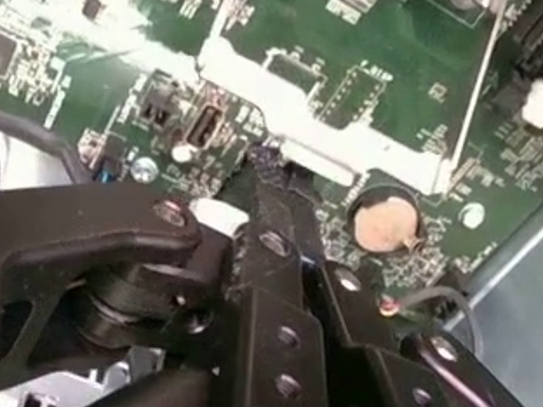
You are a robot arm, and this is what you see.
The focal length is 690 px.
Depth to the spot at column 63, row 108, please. Roughly 19.2 centimeters.
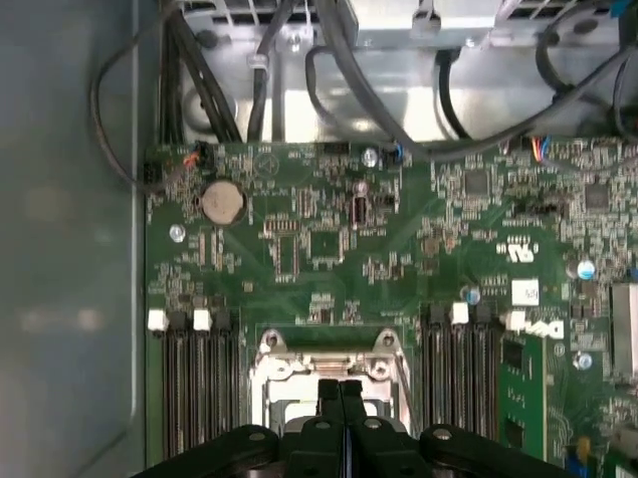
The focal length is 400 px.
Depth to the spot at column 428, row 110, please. Roughly 20.9 centimeters.
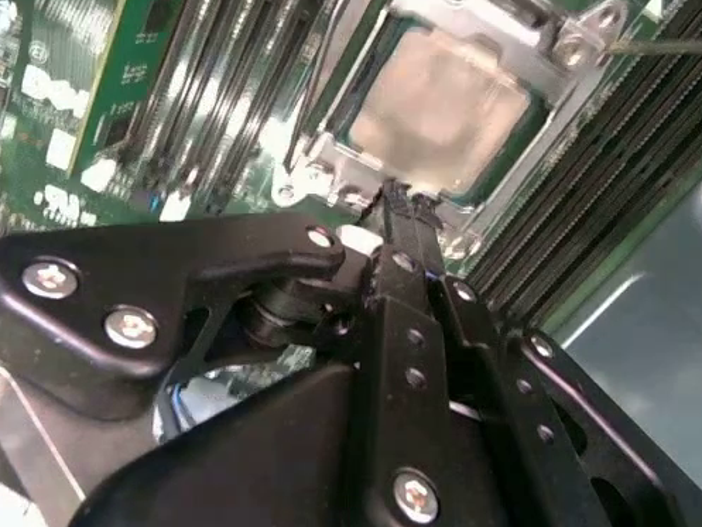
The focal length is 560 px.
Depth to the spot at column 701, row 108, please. Roughly 16.7 centimeters.
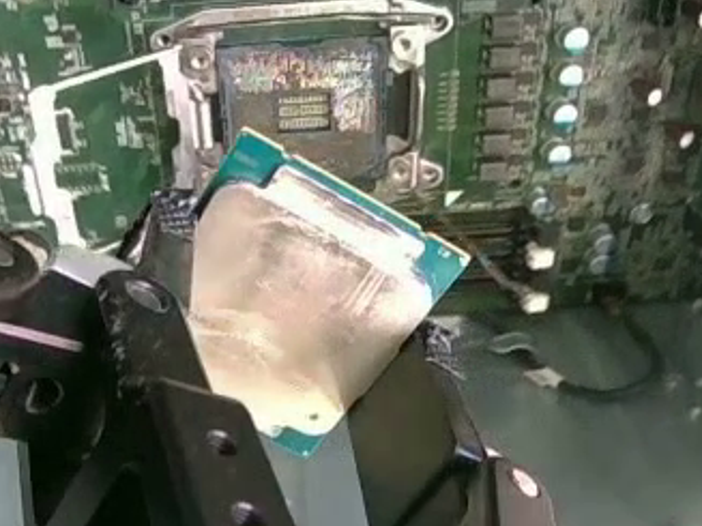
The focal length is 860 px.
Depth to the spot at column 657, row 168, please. Roughly 34.1 centimeters.
